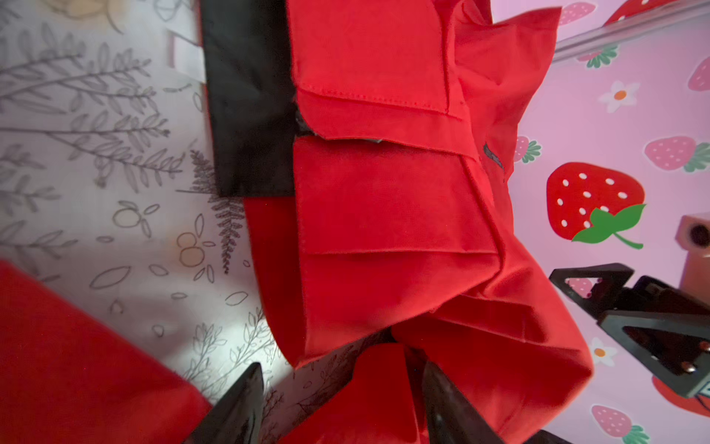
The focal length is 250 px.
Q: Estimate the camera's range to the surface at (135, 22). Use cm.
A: 8.1cm
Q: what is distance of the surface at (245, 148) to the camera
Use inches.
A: 4.2in
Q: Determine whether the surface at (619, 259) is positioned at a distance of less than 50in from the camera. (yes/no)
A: Yes
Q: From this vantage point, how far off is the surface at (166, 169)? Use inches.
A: 3.5in
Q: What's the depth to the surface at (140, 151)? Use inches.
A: 3.2in
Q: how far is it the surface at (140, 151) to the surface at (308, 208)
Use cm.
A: 5.8cm
